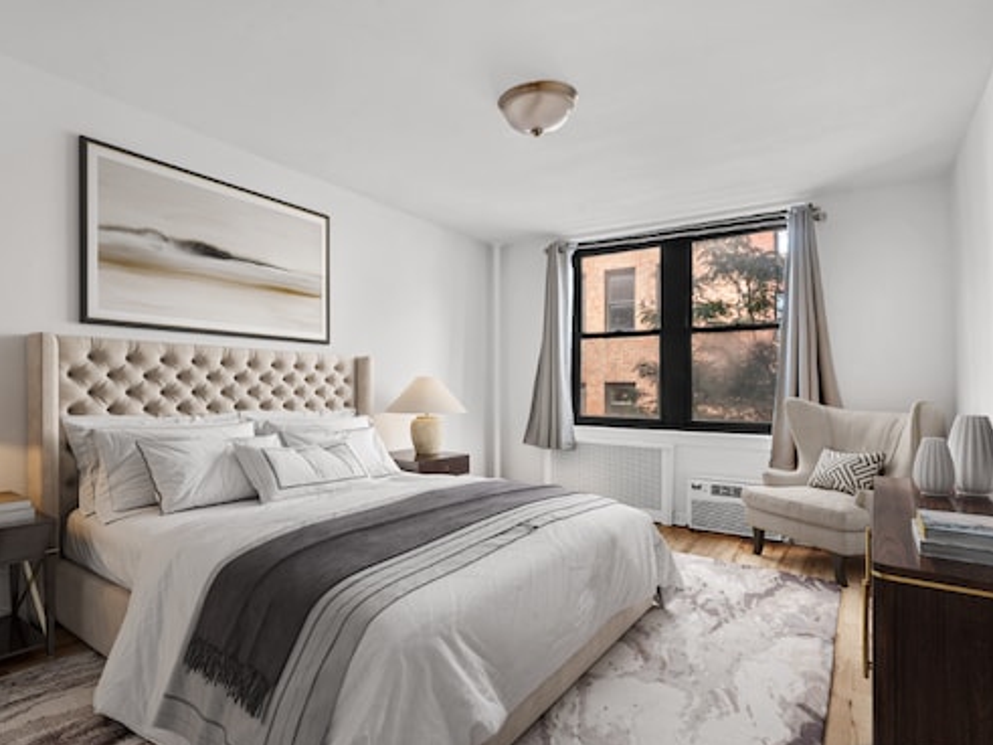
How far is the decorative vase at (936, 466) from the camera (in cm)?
224.0
